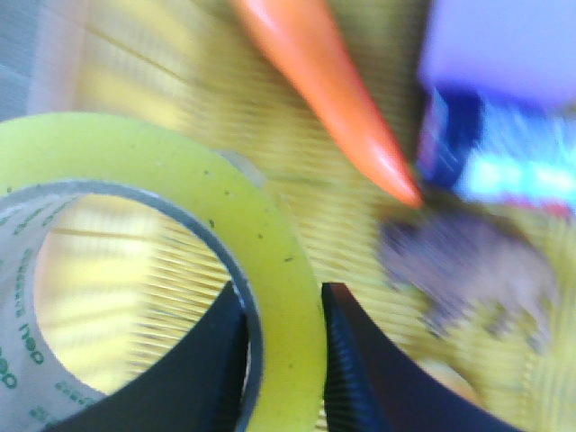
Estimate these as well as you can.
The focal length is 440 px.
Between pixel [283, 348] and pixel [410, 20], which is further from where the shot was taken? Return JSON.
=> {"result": "pixel [410, 20]"}
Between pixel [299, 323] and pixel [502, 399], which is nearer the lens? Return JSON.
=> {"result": "pixel [299, 323]"}
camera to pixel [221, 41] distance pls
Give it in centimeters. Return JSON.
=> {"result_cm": 25.8}
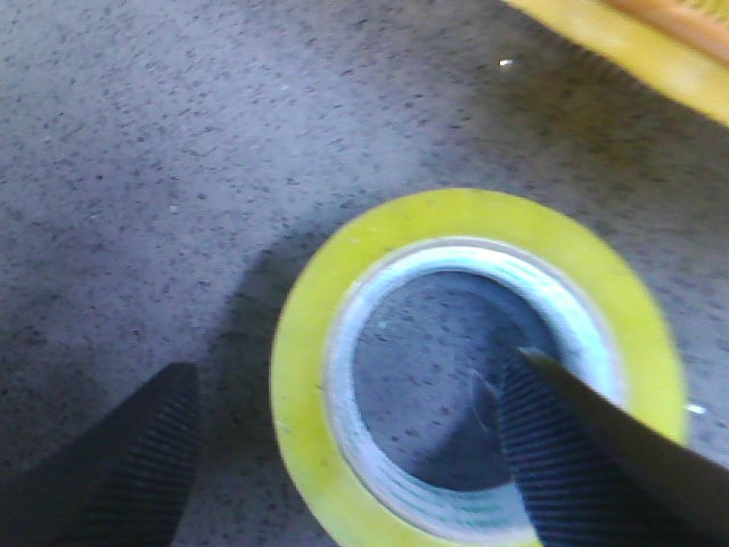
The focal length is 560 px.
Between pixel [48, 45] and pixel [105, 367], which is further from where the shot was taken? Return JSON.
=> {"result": "pixel [48, 45]"}
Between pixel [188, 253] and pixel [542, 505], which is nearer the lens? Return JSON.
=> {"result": "pixel [542, 505]"}
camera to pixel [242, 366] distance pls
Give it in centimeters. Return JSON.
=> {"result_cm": 21.6}
